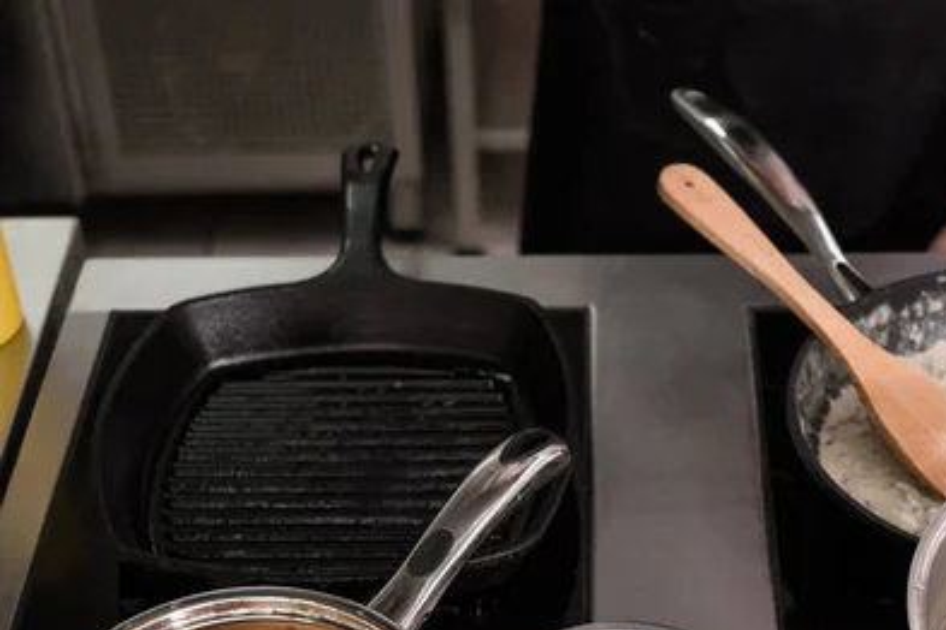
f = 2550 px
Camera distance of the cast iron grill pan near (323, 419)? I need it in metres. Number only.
1.42
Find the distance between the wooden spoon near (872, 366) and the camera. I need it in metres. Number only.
1.40
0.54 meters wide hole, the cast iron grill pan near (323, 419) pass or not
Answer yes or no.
yes
